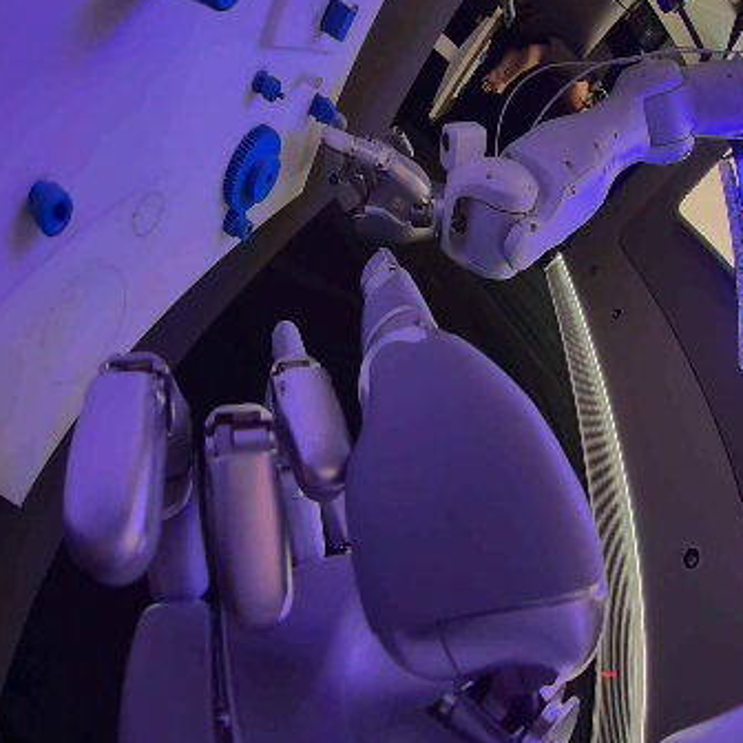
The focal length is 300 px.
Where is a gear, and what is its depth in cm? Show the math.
Pixel: (253, 171)
Edge pixels: (233, 211), (273, 132)
Size in the image = sqrt((273 - 233)**2 + (211 - 132)**2) = 89 px
True size ~ 5.8 cm
Depth = focal length * true size / size in the image = 300 * 5.8 / 89 = 19.6 cm
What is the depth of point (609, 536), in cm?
103.4
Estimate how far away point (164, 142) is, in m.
0.113
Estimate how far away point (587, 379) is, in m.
1.636
